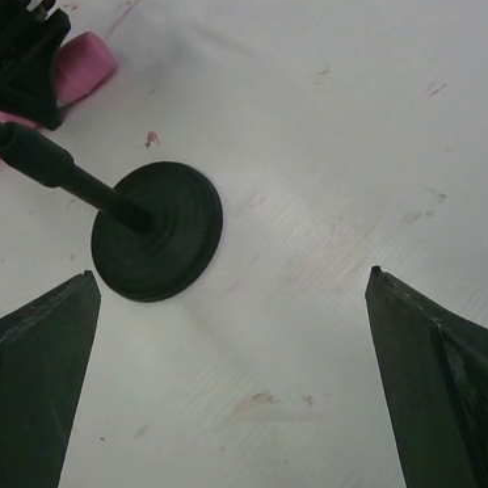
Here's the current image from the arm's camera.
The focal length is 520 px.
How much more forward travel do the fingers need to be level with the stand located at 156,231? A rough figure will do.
The remaining forward travel before the fingers are even with the stand located at 156,231 is 15 cm.
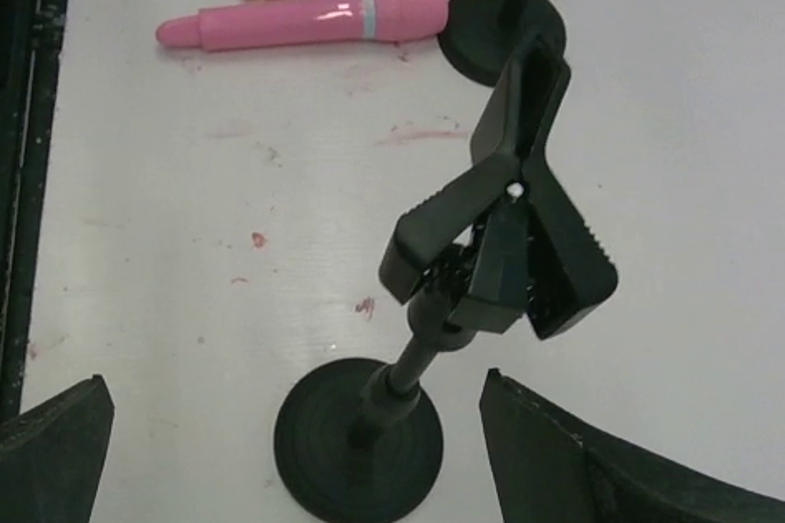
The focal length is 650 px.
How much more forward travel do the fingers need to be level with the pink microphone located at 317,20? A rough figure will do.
The remaining forward travel before the fingers are even with the pink microphone located at 317,20 is 43 cm.
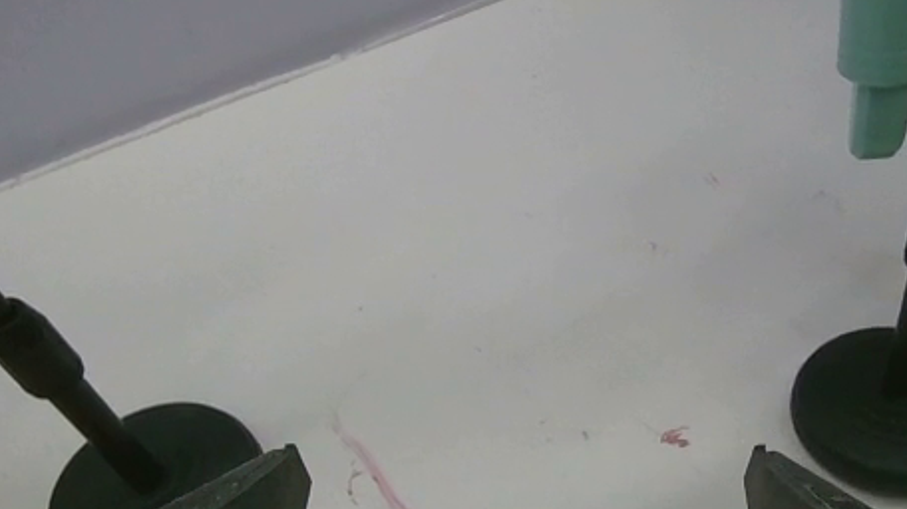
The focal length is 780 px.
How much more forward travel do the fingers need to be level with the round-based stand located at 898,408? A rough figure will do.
The remaining forward travel before the fingers are even with the round-based stand located at 898,408 is 18 cm.
